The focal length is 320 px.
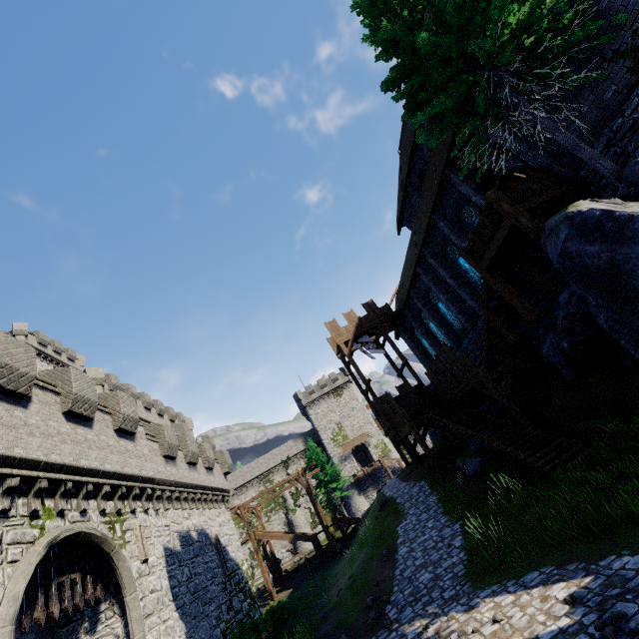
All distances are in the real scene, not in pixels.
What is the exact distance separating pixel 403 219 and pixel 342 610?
2588 centimetres

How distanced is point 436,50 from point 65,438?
17.6 meters

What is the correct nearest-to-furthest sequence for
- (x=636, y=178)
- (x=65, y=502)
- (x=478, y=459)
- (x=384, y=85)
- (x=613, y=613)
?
1. (x=613, y=613)
2. (x=636, y=178)
3. (x=65, y=502)
4. (x=384, y=85)
5. (x=478, y=459)

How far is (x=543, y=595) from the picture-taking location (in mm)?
6254

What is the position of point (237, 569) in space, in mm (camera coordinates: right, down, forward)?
(-5414, 16439, 21000)

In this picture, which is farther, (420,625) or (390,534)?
(390,534)

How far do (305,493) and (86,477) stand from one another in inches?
1961

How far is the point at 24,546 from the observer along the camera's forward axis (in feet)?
28.1

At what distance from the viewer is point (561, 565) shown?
686 centimetres

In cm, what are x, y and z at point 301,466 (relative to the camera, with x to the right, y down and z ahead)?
(-330, 2632, 5709)

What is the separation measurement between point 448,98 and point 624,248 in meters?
6.65

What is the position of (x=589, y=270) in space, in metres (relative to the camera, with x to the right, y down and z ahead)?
(6.42, -1.17, 7.59)

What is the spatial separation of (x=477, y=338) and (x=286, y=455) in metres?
46.8

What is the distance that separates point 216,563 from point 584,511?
18957mm

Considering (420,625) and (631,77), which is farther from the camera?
(631,77)

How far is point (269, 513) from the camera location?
53781 millimetres

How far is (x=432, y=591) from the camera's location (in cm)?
924

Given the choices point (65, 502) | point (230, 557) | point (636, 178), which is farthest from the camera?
point (230, 557)

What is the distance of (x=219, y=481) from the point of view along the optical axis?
24062mm

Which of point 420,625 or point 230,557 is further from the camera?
point 230,557

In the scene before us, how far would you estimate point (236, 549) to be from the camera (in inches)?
883

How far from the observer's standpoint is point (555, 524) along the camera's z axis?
8133mm

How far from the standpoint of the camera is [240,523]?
53.3 meters
